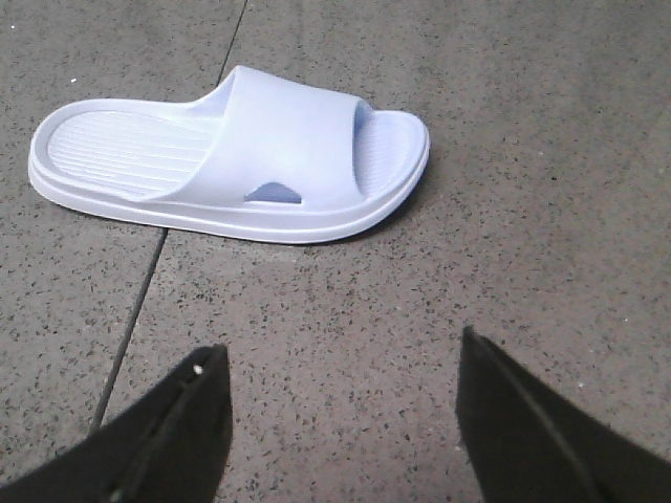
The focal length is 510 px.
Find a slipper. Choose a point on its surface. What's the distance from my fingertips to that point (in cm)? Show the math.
Where the fingertips would meet: at (345, 380), depth ≈ 11.7 cm
Slipper: at (274, 159), depth ≈ 28.0 cm
Forward = object depth - fingertip depth = 28.0 - 11.7 = 16.3 cm
Right of the fingertips ≈ -3.4 cm
Down from the fingertips ≈ -7.5 cm
Total distance = sqrt(forward^2 + right^2 + down^2) = sqrt(16.3^2 + (-3.4)^2 + (-7.5)^2) = 18.3 cm
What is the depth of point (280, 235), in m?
0.292
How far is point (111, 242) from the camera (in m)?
0.298
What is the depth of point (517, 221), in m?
0.311
